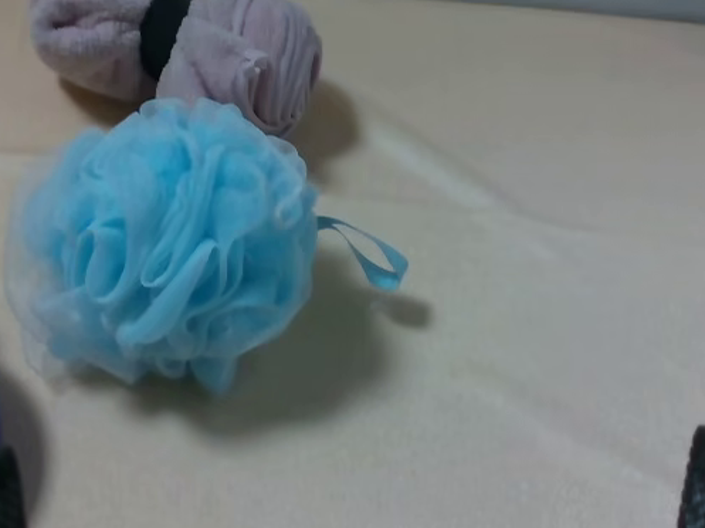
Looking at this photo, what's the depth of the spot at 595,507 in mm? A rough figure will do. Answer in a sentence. I'd estimate 412 mm.
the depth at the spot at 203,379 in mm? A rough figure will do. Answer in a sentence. It's 407 mm away.
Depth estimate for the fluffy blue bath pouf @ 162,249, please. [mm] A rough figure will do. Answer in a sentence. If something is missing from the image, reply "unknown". It's roughly 358 mm from the lens.
